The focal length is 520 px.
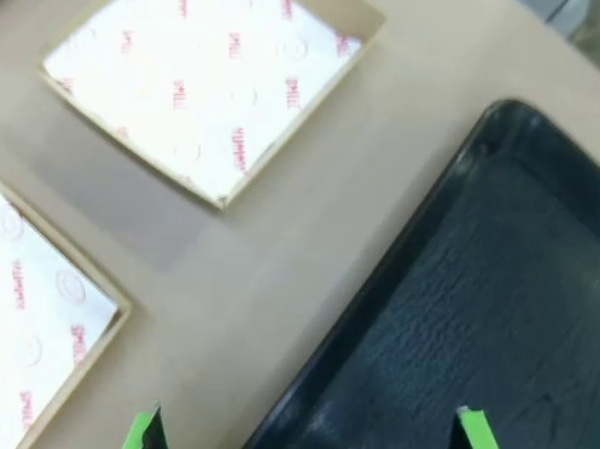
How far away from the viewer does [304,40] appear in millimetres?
277

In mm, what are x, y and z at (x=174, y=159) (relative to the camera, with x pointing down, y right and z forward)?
(-33, -62, 249)

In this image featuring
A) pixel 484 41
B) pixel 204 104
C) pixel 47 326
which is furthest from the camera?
pixel 484 41

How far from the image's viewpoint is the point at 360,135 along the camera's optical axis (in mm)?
276

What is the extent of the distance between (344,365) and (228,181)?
10.6cm

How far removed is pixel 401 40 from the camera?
11.66 inches

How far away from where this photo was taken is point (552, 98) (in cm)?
30.4

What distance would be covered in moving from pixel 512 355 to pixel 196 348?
164 mm

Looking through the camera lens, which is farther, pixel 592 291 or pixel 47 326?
pixel 592 291

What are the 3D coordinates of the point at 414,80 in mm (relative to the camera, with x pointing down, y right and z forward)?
(-85, 66, 290)

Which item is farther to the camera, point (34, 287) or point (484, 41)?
point (484, 41)

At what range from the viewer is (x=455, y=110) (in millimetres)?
289

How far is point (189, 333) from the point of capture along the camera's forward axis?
0.238m

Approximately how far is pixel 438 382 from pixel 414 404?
17 mm

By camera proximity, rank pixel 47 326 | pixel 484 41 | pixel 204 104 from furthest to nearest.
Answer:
pixel 484 41 → pixel 204 104 → pixel 47 326

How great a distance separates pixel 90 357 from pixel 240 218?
10.1 centimetres

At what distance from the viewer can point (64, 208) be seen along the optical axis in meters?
0.245

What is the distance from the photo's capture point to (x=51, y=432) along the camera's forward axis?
216 millimetres

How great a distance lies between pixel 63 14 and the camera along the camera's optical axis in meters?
0.272

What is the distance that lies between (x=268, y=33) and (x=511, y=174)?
0.160m

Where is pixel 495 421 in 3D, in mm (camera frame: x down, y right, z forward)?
(101, 103, 243)

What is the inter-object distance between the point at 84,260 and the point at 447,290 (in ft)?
0.594
